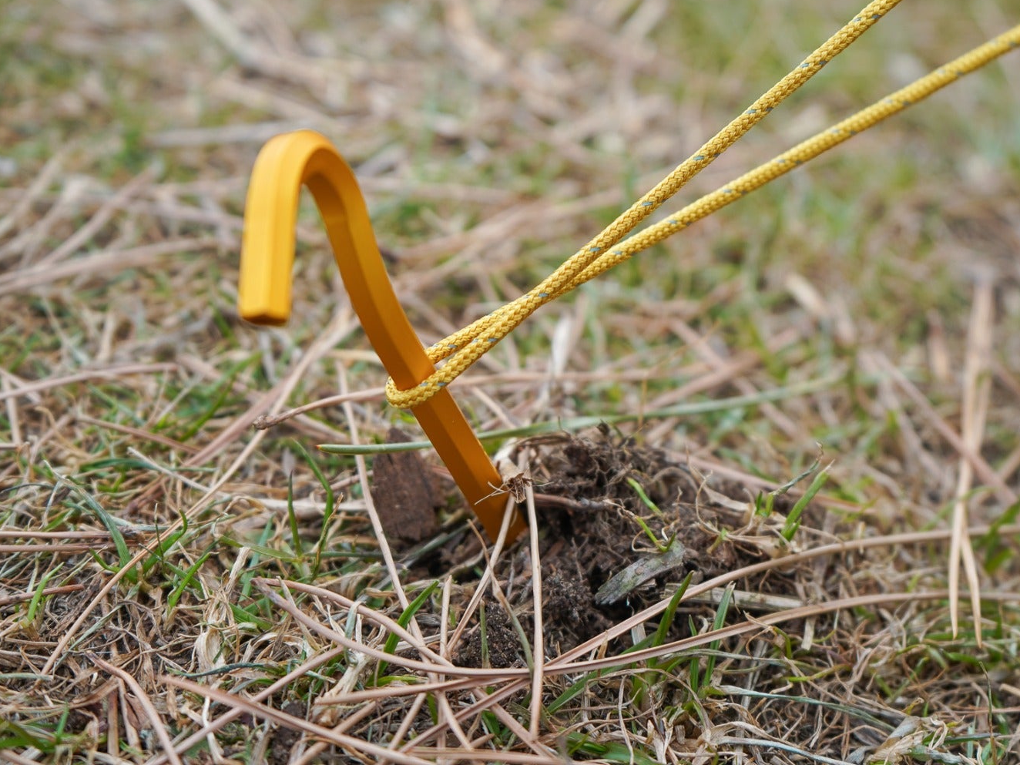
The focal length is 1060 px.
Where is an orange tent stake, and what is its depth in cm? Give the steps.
Location: (362, 291)
Edges: (260, 156), (515, 535)
Apparent size = sqrt((515 - 260)**2 + (535 - 156)**2) = 457 px
Actual size ~ 6.8 cm
Depth = focal length * actual size / apparent size = 1060 * 6.8 / 457 = 15.8 cm
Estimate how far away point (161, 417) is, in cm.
20.8
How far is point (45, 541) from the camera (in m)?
0.19
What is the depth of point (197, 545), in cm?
19.0
